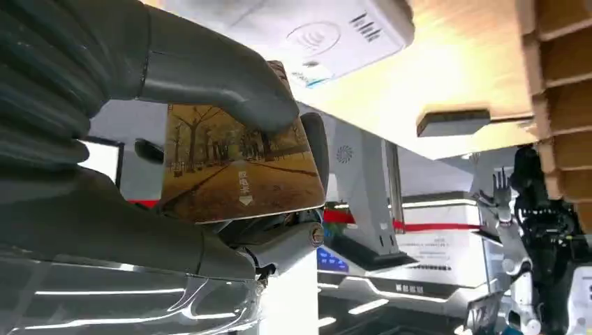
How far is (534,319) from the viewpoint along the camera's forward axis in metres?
1.497

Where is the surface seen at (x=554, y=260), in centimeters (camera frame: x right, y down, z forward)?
(137.6, 48.5, 159.4)

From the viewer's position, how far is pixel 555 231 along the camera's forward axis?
1589mm

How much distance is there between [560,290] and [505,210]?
0.460 meters

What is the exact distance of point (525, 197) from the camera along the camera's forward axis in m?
1.694

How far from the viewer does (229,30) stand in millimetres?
168

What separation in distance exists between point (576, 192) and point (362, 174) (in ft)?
4.122

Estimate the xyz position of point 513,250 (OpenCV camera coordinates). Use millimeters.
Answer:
(1138, 422, 1569)

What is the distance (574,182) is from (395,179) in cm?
185.1

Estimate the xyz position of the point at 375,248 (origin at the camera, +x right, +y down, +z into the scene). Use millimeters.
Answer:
(340, 338, 1303)

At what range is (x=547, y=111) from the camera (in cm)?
11.4

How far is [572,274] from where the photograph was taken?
1.520 meters

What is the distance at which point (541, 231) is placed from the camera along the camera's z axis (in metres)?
1.631

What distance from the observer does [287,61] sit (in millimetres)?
196

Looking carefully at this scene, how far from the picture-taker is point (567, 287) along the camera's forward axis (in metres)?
1.514
